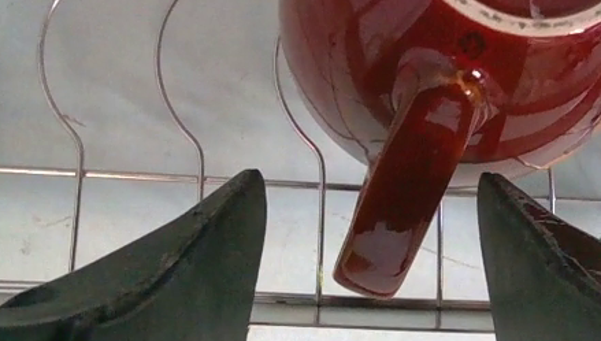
At what distance from the camera does pixel x=229, y=93 appear?
The depth of pixel x=229, y=93 is 241mm.
What's the depth to pixel x=556, y=25?
Relative to the camera, pixel x=556, y=25 sits at a depth of 109mm.
Please report the distance between the lens and pixel x=463, y=160.
Along the camera's viewing axis, pixel x=463, y=160 is 133mm out.
Tell me how far into the scene pixel x=312, y=128 sits, measured from the camera.
Pixel x=312, y=128 lies at roughly 240mm from the camera.
What's the straight distance from pixel x=312, y=128 over to pixel x=463, y=160?
The Euclidean distance from pixel x=312, y=128 to pixel x=463, y=160 measures 113mm.
please estimate depth for pixel x=91, y=327
Pixel x=91, y=327 is at a depth of 65mm.
